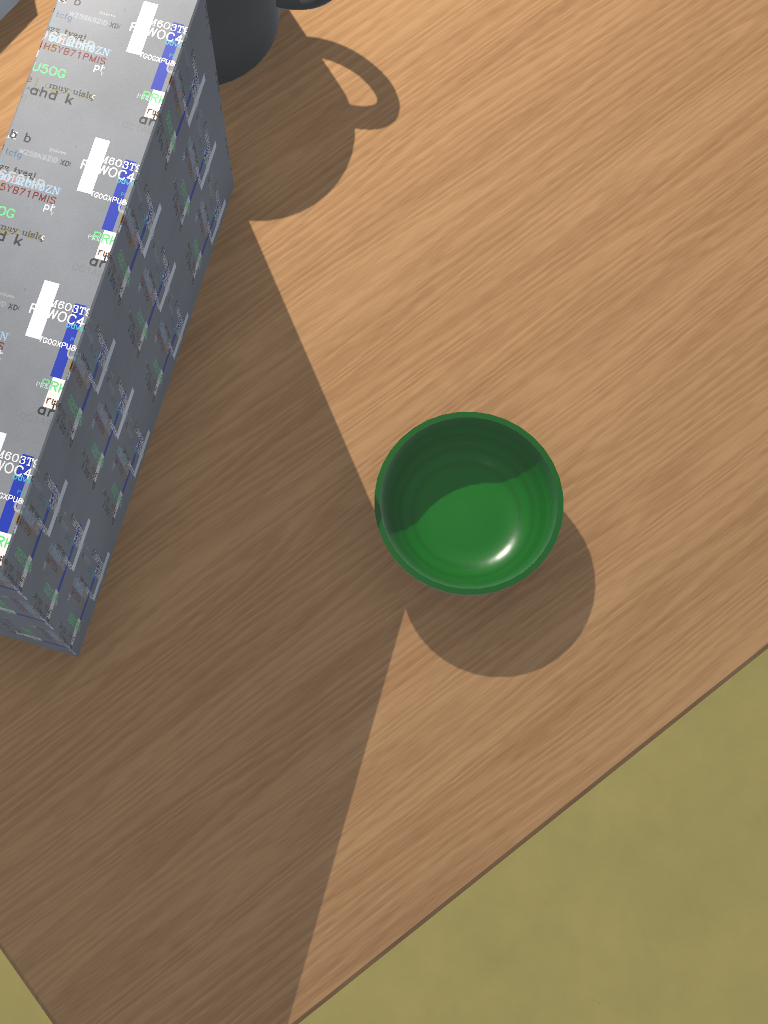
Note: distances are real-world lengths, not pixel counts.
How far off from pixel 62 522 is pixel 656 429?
0.317 metres

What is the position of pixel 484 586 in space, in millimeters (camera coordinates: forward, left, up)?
(848, -49, -36)

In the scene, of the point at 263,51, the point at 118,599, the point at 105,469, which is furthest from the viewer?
the point at 263,51

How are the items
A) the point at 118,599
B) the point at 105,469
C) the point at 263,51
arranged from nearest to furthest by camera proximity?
the point at 105,469, the point at 118,599, the point at 263,51

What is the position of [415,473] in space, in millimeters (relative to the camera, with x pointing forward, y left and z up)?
(873, -16, 19)

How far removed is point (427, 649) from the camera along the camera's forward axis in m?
0.859

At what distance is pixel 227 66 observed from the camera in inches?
36.23

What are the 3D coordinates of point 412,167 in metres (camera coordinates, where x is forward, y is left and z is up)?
(0.925, -0.015, 0.184)

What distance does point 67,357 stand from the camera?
0.690m

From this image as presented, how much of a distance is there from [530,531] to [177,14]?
0.996ft

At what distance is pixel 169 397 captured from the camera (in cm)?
89.0

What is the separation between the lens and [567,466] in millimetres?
885

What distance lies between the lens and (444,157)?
0.927 metres

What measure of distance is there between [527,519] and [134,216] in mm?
262

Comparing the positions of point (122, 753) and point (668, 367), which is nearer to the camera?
point (122, 753)

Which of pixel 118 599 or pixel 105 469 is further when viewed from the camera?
pixel 118 599

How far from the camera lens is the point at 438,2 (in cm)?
95.1

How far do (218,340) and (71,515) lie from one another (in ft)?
0.574

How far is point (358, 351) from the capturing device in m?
0.898

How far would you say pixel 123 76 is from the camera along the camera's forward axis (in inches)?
28.42

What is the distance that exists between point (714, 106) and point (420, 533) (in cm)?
28.9

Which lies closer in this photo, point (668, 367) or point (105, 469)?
point (105, 469)

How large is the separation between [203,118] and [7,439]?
0.675ft
